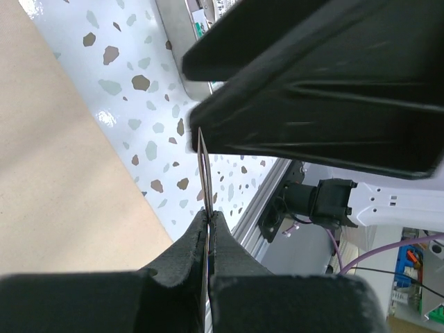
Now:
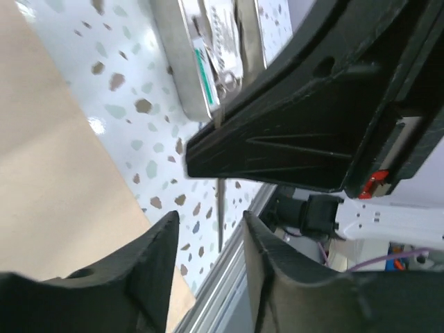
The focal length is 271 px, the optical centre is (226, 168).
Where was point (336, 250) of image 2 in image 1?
[347, 240]
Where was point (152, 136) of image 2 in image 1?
[151, 115]
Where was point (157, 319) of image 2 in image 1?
on the gripper
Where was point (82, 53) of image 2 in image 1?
[71, 22]
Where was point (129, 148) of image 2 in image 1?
[126, 127]
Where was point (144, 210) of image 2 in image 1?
[144, 193]
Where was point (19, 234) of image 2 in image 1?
[8, 216]
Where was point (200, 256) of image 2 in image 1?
hidden
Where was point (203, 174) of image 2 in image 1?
moved
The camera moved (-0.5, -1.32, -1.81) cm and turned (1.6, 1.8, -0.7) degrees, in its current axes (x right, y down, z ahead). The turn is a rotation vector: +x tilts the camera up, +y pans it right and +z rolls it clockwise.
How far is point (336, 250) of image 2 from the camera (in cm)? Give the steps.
Match in image 1: (347, 240)
Lens distortion: small
Corrected for the turn = (347, 240) rotated by (-1.6, -1.8, 0.7) degrees = (337, 249)
Shift in x = 337 - 336 = 1 px, too small to triangulate
Depth ~ 71.6 cm
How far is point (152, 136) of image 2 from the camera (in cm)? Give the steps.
Match in image 1: (151, 115)
Lens distortion: small
Corrected for the turn = (151, 115) rotated by (-1.6, -1.8, 0.7) degrees = (143, 121)
Shift in y = 121 - 136 = -15 px
Pixels from centre = 121 - 168 = -47 px
Depth = (focal length * move down - pixels from centre * move ahead) / shift = (271 * (-1.32) - (-47) * (-1.81)) / (-15) = (-357.72 - 85.07) / (-15) = -442.79 / (-15) = 29.5 cm
